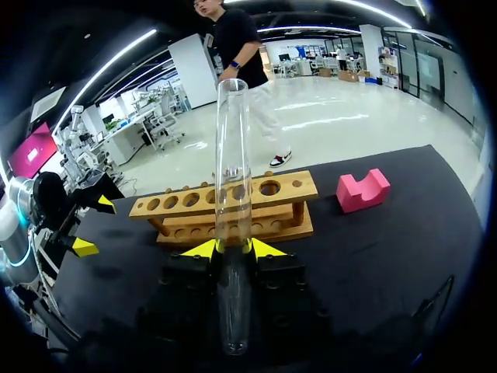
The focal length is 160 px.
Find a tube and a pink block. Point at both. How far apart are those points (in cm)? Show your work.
Tube: at (237, 303), depth ≈ 8.3 cm
Pink block: at (366, 193), depth ≈ 18.7 cm
Gap across the image ≈ 19.8 cm
Depth gap = 18.7 − 8.3 = 10.4 cm
Straight-line distance = √(gap across the image² + depth gap²) = √(19.8² + 10.4²) = 22.4 cm
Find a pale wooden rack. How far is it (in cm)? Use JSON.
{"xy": [182, 215], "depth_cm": 17.6}
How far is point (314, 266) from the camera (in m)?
0.161
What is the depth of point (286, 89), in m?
3.860
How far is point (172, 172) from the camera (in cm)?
209.1
